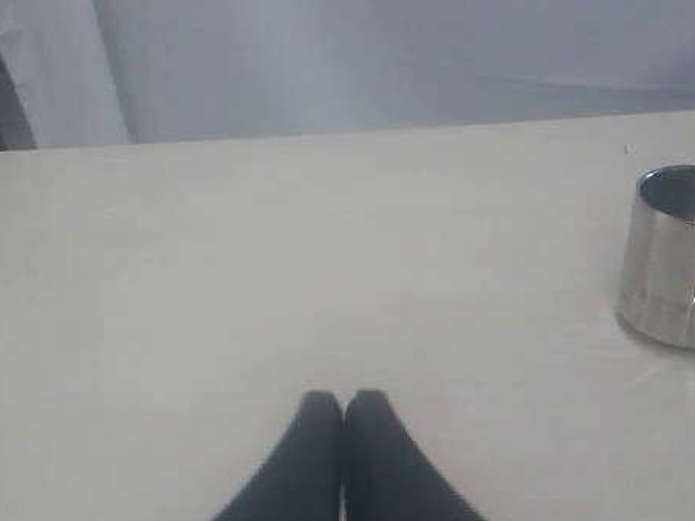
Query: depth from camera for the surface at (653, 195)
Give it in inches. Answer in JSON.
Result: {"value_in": 16.4}
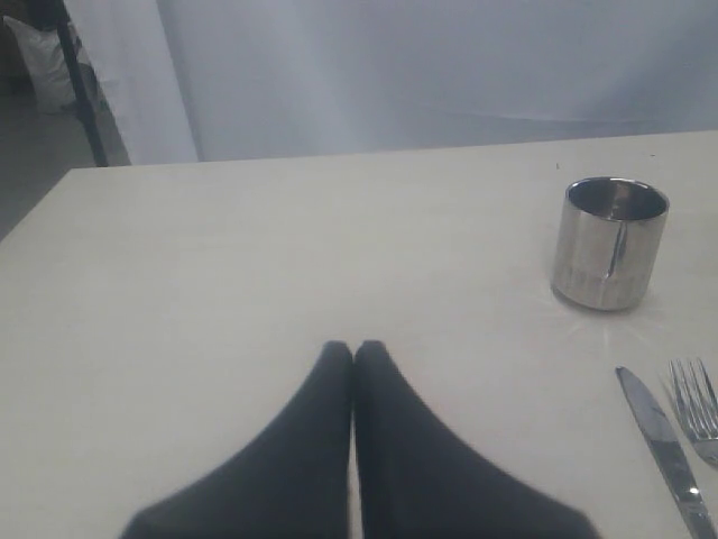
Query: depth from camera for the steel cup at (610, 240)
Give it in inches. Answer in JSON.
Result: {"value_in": 14.8}
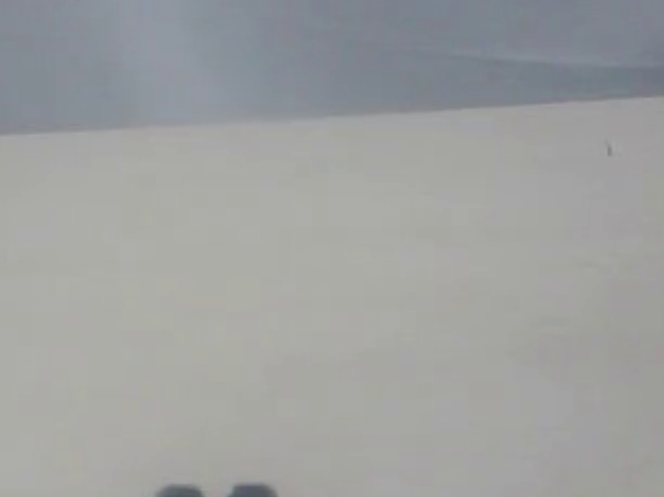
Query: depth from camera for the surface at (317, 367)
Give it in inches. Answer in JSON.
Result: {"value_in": 18.0}
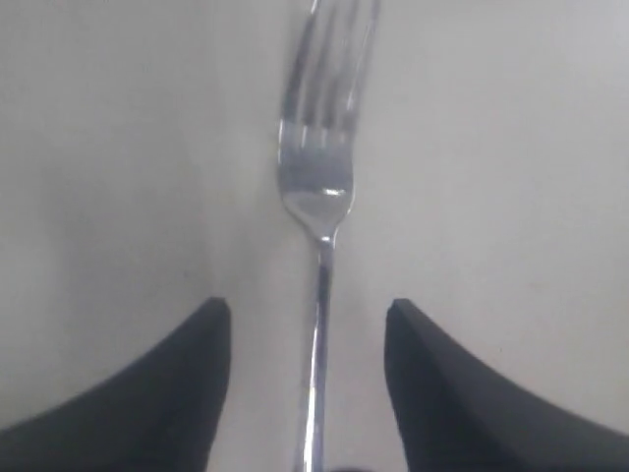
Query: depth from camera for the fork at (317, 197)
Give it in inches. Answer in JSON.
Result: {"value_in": 6.7}
